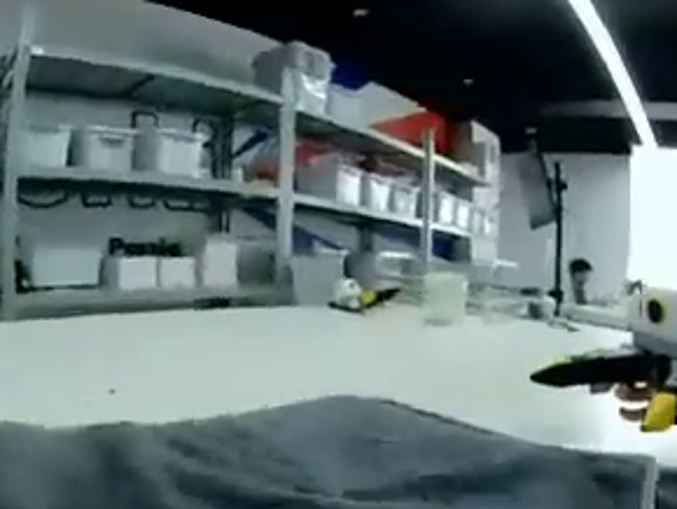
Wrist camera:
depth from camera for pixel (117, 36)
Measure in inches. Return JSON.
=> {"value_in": 103.6}
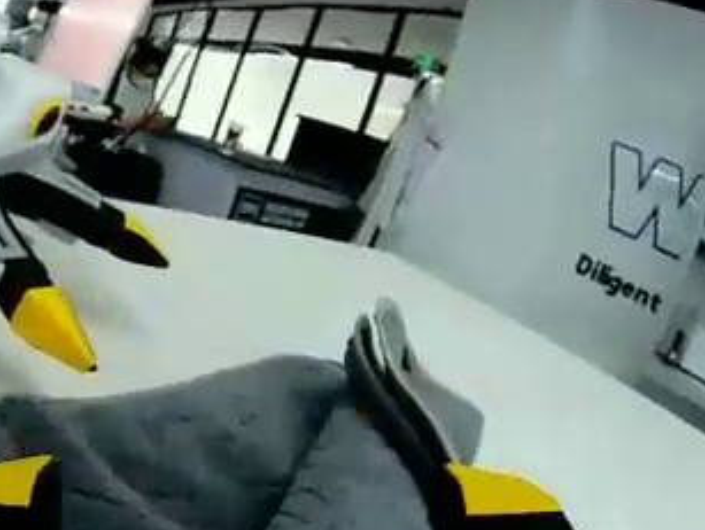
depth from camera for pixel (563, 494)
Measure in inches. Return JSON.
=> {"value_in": 13.5}
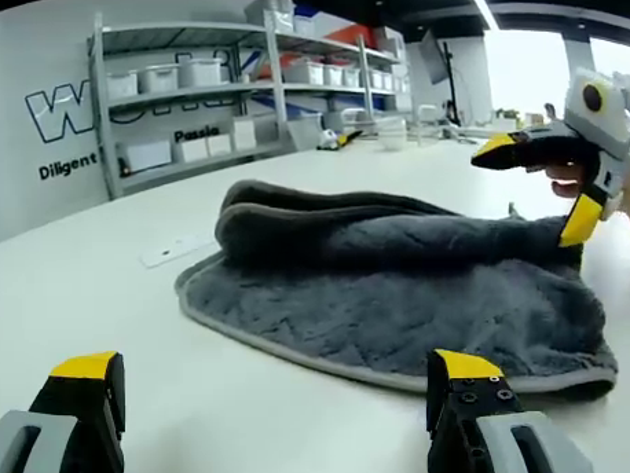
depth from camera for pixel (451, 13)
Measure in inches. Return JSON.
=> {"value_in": 152.2}
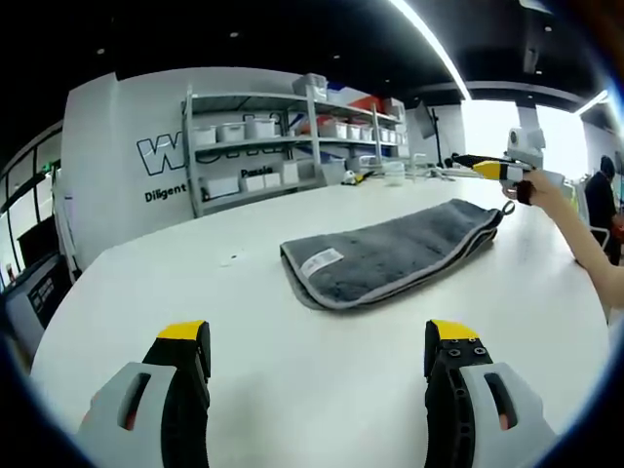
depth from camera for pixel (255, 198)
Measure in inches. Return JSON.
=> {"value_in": 101.1}
